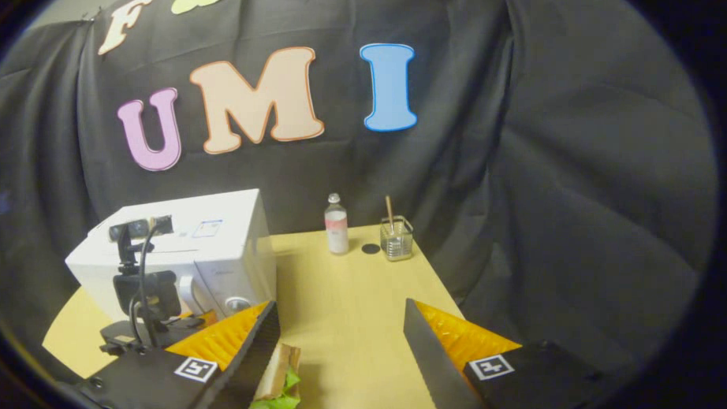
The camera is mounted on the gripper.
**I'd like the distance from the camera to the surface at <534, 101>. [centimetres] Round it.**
58 centimetres

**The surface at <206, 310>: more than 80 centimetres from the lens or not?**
No

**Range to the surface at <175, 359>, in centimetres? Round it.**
6 centimetres

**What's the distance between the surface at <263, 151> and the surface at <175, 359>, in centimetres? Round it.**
69 centimetres

